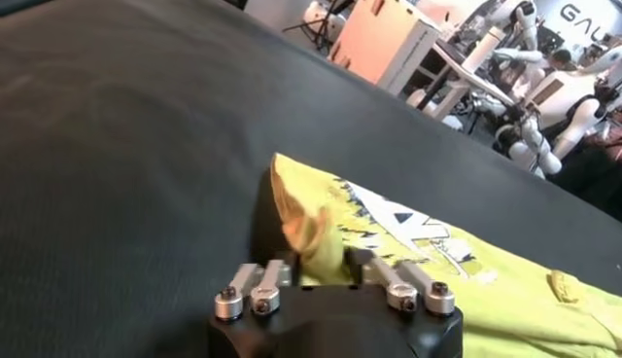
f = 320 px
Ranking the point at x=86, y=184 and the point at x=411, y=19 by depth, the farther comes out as the point at x=411, y=19.
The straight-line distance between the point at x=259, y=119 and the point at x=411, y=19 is 103.8 cm.
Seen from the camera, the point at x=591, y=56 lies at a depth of 174.8 cm.
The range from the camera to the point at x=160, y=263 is 18.2 cm.
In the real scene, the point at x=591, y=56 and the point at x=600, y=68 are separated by 8.2 cm, point to point.
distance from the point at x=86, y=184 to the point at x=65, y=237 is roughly 3.9 cm
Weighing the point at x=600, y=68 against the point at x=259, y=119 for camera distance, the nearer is the point at x=259, y=119.
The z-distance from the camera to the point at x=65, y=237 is 16.6 cm.
